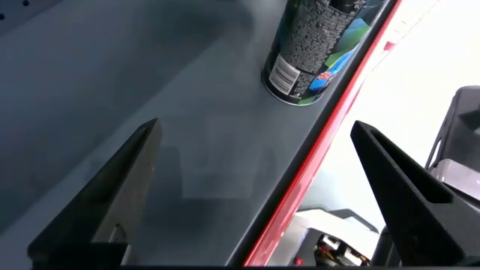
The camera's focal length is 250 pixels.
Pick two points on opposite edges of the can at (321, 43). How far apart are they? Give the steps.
Actual size: about 6.0 cm
Opposite edges: (281, 20), (348, 59)
Size in pixels = sqrt((348 - 281)^2 + (59 - 20)^2) = 78 px
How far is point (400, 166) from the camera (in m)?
0.095
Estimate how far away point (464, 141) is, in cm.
43.3
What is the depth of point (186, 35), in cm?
26.0
